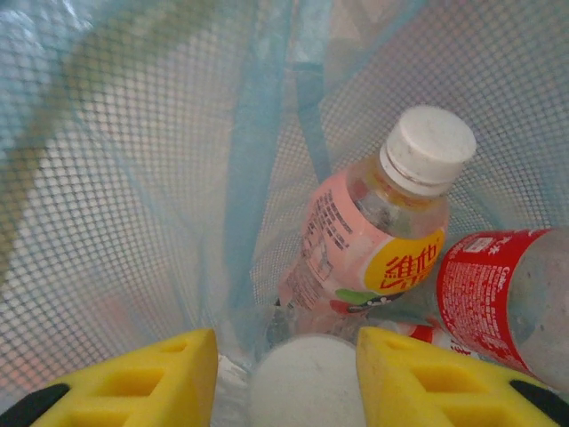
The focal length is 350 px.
Operator: How wide does the bottle seen at (374, 229) measure?
Robot: 2.4 in
Operator: Depth of the bottle seen at (374, 229) from the viewer?
Robot: 5.8 in
